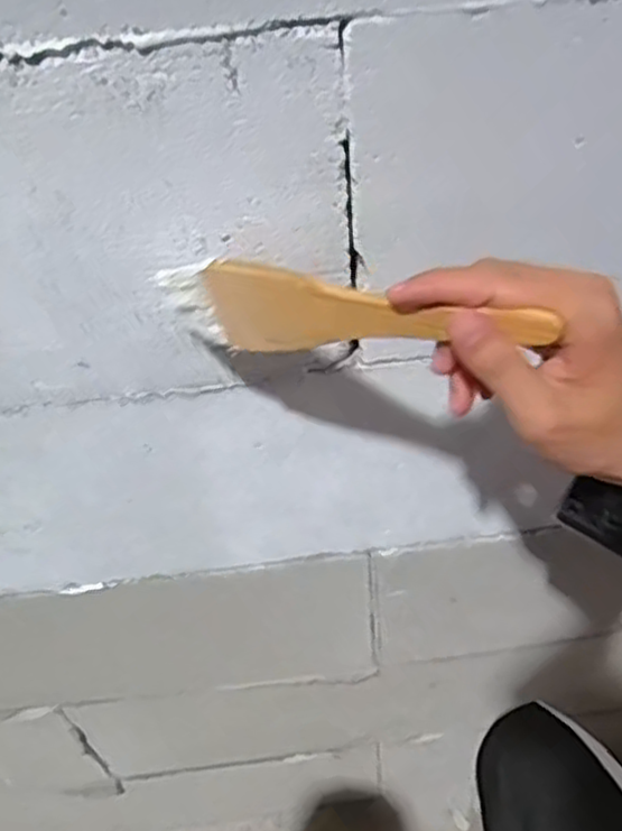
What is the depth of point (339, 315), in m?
0.361
